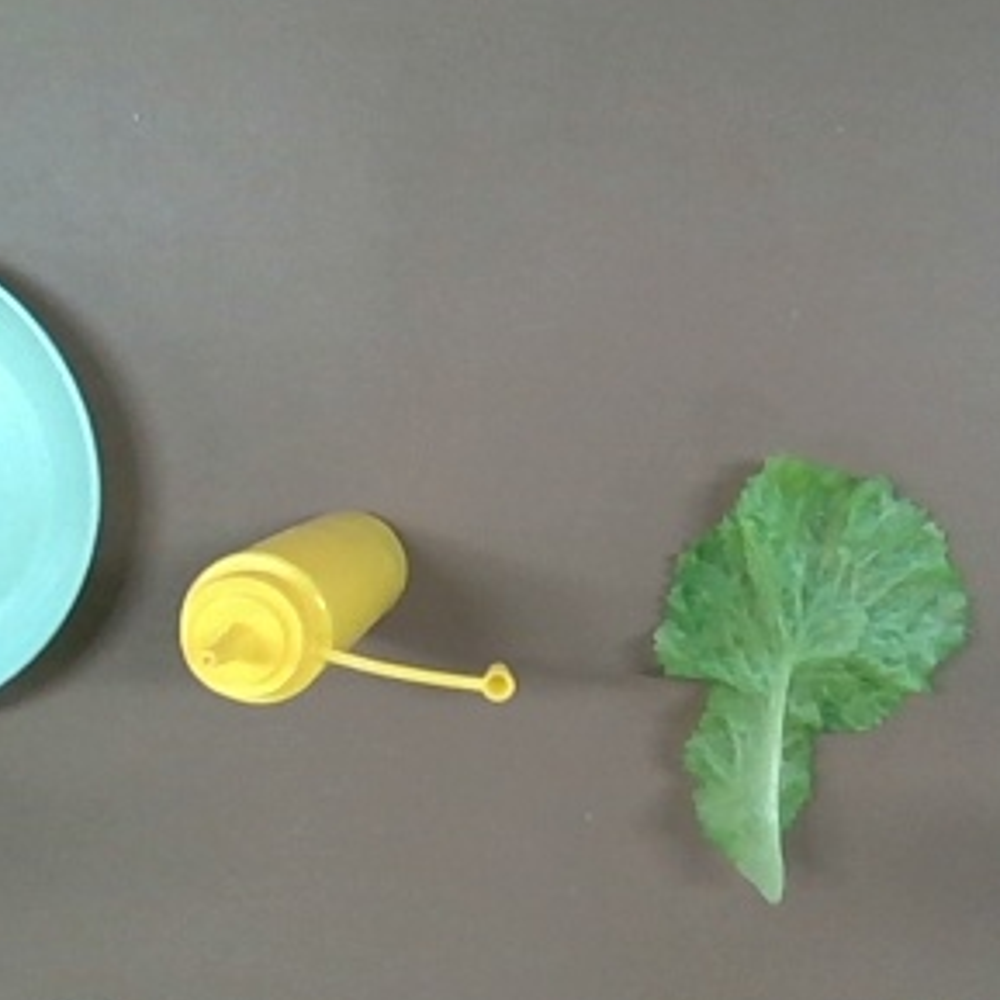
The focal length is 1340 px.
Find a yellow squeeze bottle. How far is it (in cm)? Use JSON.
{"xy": [282, 607], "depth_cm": 40.4}
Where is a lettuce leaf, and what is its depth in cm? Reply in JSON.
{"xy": [821, 603], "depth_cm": 53.2}
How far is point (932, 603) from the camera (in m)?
0.541
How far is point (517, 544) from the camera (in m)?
0.551
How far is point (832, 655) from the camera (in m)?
0.532
